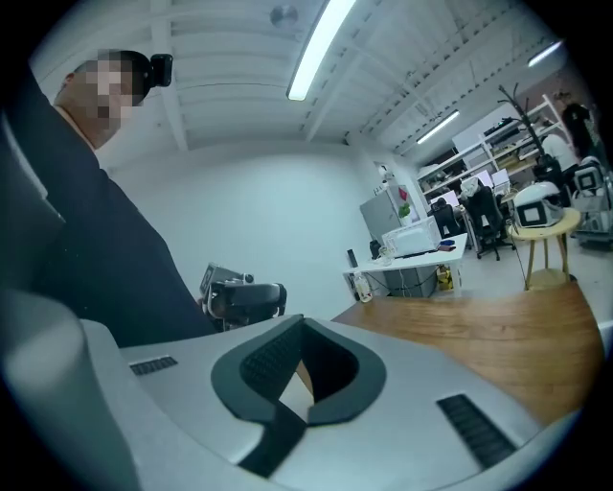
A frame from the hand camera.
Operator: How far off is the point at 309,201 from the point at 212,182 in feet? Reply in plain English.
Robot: Just about 3.8ft.
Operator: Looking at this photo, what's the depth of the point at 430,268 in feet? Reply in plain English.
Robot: About 5.2ft.
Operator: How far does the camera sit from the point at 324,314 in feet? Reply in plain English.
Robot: About 4.9ft.
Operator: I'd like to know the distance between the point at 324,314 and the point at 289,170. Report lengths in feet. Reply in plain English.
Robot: Roughly 5.8ft.
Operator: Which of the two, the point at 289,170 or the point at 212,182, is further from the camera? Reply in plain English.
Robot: The point at 289,170, by depth.
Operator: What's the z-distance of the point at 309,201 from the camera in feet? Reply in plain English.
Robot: 5.7ft.
